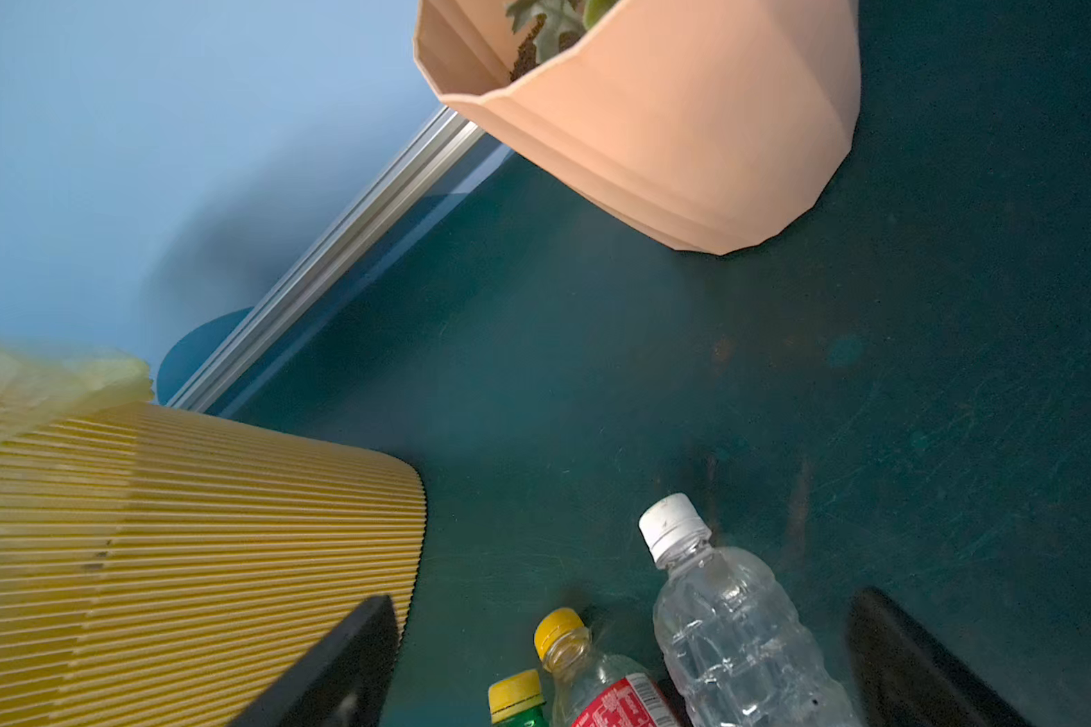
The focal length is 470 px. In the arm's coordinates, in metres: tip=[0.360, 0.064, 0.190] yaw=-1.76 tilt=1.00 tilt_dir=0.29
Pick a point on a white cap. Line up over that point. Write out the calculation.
White cap: pixel (671, 524)
Spot straight below the gripper: (811, 575)
Offset right in the picture: about -0.053 m
Offset up in the picture: about 0.022 m
Picture right, in the arm's axes = (cos(yaw), sin(yaw)) = (cos(-1.76), sin(-1.76)) = (-0.188, -0.982)
Picture up, in the arm's axes = (-sin(yaw), cos(yaw)) = (0.982, -0.188)
Move = offset right * picture right + offset up * picture up = -0.053 * (-0.188, -0.982) + 0.022 * (0.982, -0.188) = (0.032, 0.048) m
Target = tip + move = (0.360, 0.064) + (0.032, 0.048) = (0.392, 0.112) m
Length of the move = sqrt(0.032^2 + 0.048^2) = 0.058 m
Lined up before the move (within 0.02 m)? 0.058 >= 0.02, so no
